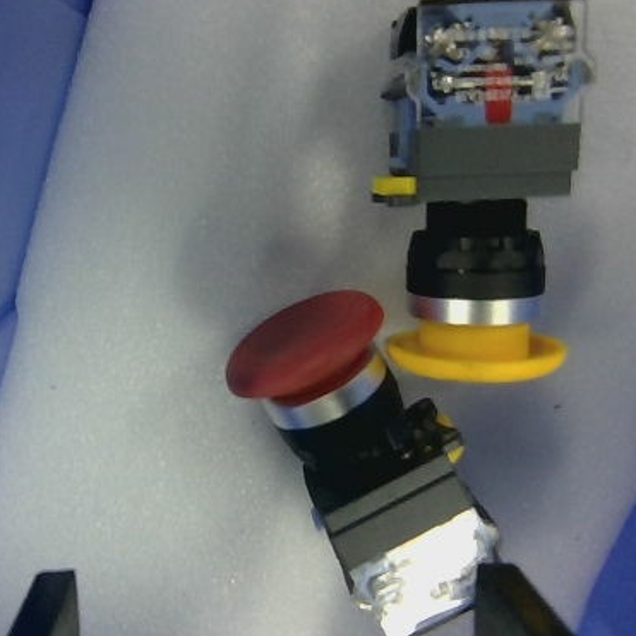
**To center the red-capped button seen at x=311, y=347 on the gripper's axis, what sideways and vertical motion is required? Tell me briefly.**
Move the gripper 0.4 inches right and 1.9 inches up.

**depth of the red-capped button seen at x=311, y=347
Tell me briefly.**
That's 6.8 inches.

